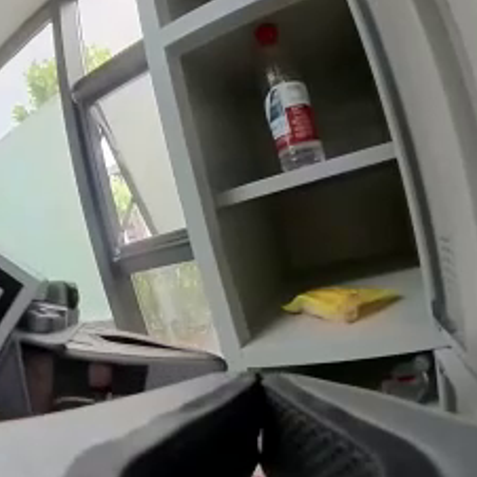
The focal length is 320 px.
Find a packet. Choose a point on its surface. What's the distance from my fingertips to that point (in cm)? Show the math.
Where the fingertips would meet: pixel (235, 368), depth ≈ 10.7 cm
Packet: pixel (342, 304), depth ≈ 40.0 cm
Ahead = object depth - fingertip depth = 40.0 - 10.7 = 29.3 cm
Right of the fingertips ≈ 12.2 cm
Down from the fingertips ≈ 6.0 cm
Total distance = sqrt(ahead^2 + right^2 + down^2) = sqrt(29.3^2 + 12.2^2 + 6.0^2) = 32.3 cm
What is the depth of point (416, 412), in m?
0.070
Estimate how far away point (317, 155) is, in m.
0.438
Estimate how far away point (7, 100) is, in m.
1.719
